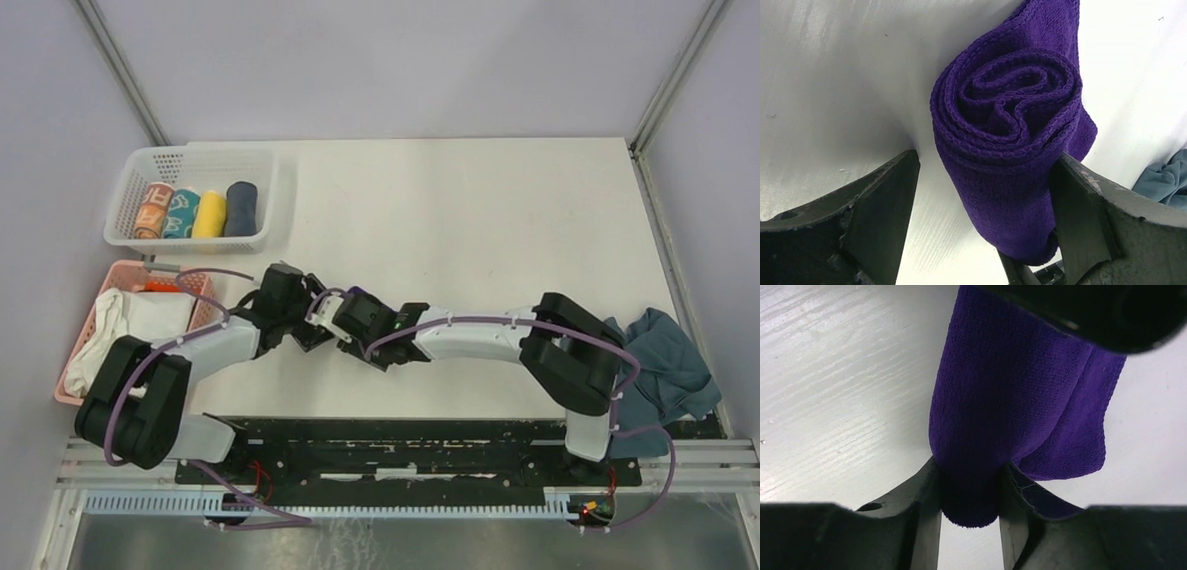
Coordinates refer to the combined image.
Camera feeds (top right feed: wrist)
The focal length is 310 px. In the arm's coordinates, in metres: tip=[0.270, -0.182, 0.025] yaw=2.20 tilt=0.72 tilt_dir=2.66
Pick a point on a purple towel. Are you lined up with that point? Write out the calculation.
Purple towel: at (1008, 109)
Spot straight below the gripper: (979, 154)
Error right in the image ≈ 0.006 m
Error up in the image ≈ 0.030 m
Image right, in the arm's axes = (cos(yaw), sin(yaw)) = (cos(2.20), sin(2.20)) = (-0.589, 0.808)
Image up, in the arm's axes = (-sin(yaw), cos(yaw)) = (-0.808, -0.589)
Move = error right × image right + error up × image up = 0.006 × (-0.589, 0.808) + 0.030 × (-0.808, -0.589) = (-0.028, -0.013) m
Goal = tip + move = (0.270, -0.182) + (-0.028, -0.013) = (0.242, -0.195) m
Distance to move = √((-0.028)² + (-0.013)²) = 0.031 m
Lined up (within 0.02 m)? 0.031 ≥ 0.02, so no
